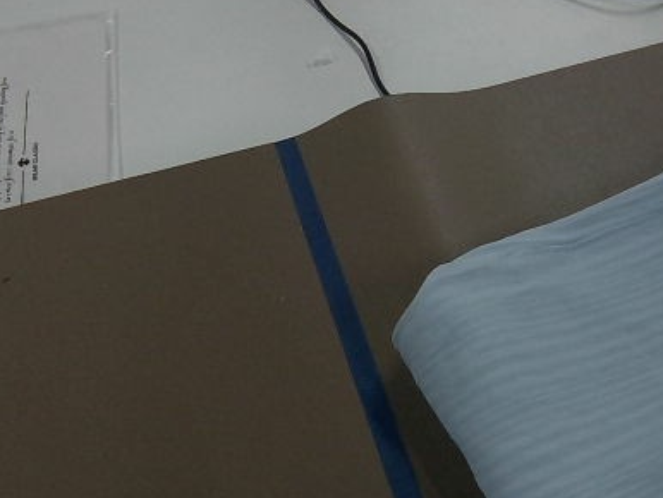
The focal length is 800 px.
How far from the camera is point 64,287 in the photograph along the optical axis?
0.34 meters

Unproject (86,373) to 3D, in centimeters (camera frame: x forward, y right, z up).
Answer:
(31.9, -9.7, -5.0)

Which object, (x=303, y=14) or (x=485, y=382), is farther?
(x=303, y=14)

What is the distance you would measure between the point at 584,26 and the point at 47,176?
380 millimetres

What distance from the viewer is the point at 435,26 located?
570 mm

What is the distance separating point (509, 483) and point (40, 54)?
1.519 feet

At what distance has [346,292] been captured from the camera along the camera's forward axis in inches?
13.10

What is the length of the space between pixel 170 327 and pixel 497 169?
162mm

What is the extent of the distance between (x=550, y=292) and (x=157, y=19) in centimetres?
39.9

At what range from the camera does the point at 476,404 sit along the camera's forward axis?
0.886 feet

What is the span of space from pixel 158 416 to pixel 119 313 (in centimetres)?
5.1

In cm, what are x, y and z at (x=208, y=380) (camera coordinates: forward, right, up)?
(31.4, -4.8, -5.2)

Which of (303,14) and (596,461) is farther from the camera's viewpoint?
(303,14)

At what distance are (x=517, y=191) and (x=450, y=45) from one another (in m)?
0.23

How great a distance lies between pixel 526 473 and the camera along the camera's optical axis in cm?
26.0

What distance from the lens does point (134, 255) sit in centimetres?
34.8

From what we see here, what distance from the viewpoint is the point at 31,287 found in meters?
0.34

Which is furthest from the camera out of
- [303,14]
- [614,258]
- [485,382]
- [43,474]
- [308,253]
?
[303,14]

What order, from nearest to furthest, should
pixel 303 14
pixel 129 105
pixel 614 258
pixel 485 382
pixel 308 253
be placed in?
pixel 485 382 < pixel 614 258 < pixel 308 253 < pixel 129 105 < pixel 303 14

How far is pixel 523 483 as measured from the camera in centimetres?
25.8

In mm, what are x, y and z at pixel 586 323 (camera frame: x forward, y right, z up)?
(302, 96, -28)

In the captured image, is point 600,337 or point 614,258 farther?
point 614,258

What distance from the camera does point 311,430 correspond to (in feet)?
0.99
